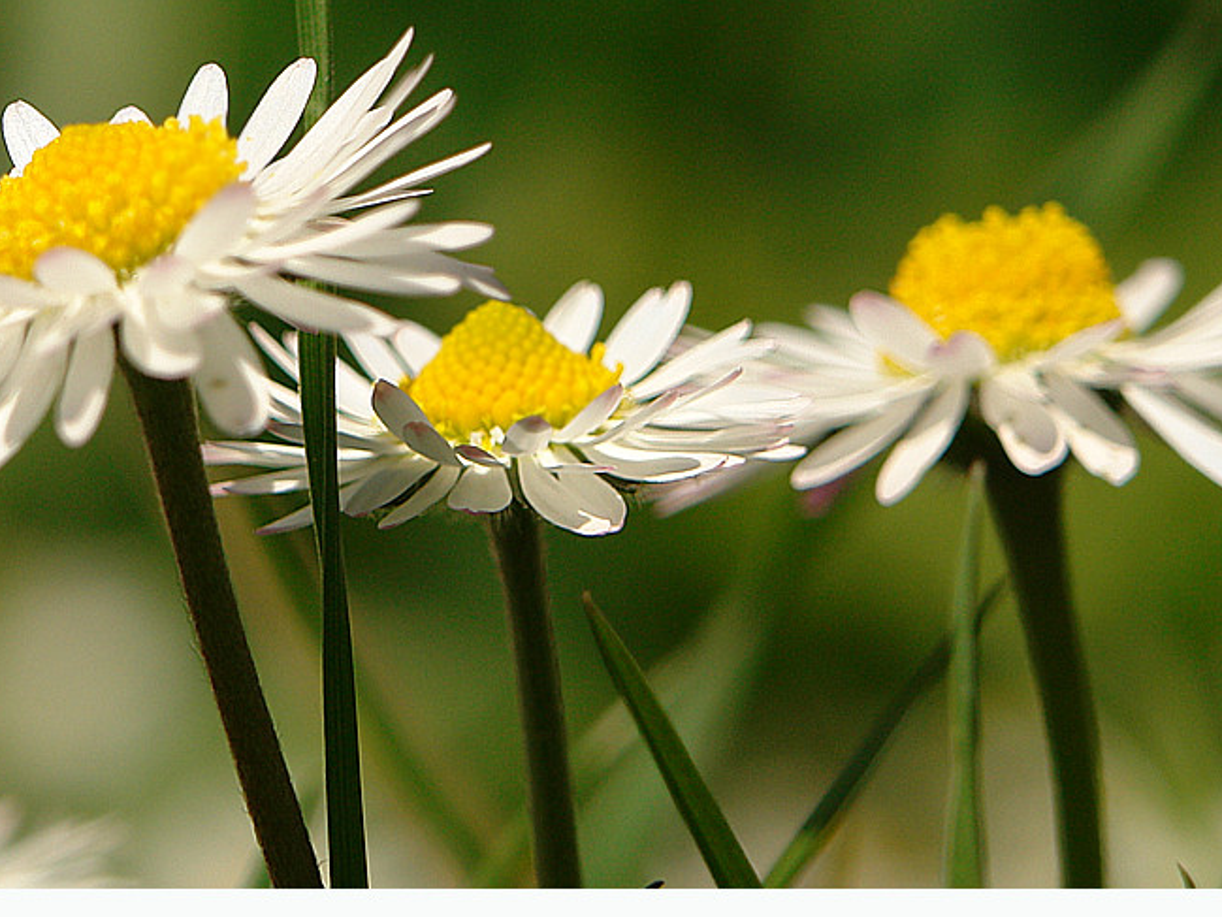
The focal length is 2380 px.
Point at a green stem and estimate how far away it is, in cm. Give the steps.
Position in the image: (223, 626)
Opposite edges: (128, 366), (294, 885)
Apparent span = √((294 - 128)² + (885 - 366)²) = 545 px
True span ≈ 1.5 cm
Distance from the camera = focal length × true span / apparent span = 2380 × 1.5 / 545 = 6.6 cm
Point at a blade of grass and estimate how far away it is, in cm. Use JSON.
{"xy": [326, 415], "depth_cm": 6.6}
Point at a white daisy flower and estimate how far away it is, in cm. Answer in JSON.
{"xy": [115, 270], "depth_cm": 7.0}
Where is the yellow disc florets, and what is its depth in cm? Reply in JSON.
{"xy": [102, 194], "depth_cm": 7.1}
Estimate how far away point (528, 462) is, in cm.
7.5
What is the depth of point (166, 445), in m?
0.07
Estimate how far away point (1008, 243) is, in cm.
10.4
